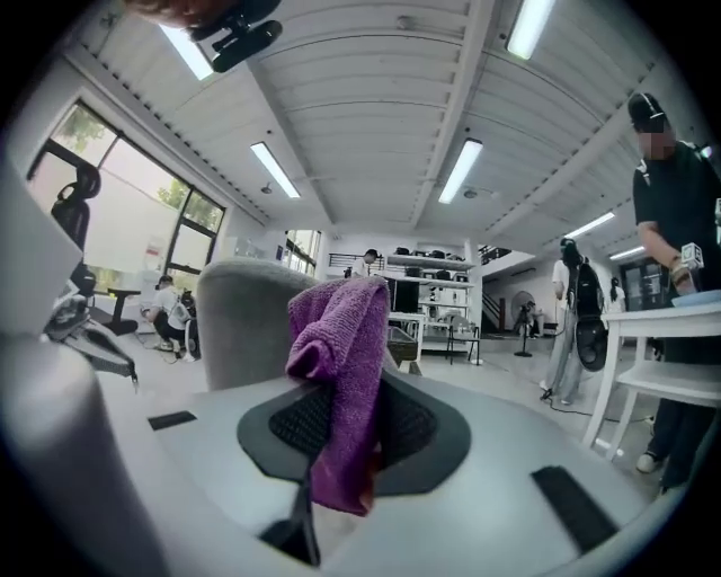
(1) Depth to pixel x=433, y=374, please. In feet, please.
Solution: 6.8 feet
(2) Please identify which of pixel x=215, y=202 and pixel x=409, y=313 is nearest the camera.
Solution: pixel x=409, y=313
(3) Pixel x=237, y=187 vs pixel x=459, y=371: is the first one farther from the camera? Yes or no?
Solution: yes
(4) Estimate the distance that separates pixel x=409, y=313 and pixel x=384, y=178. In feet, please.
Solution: 7.5 feet
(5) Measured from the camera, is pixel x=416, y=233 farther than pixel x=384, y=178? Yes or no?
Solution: yes
